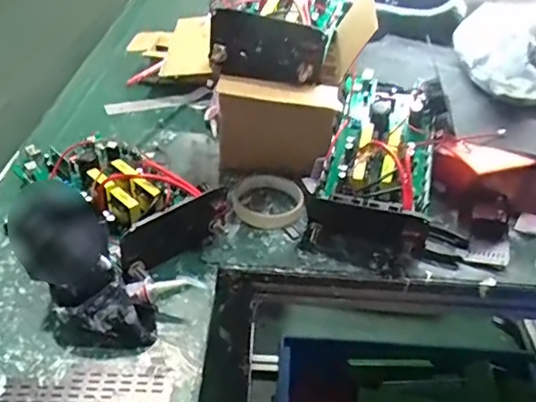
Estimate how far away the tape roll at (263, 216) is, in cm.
65.2
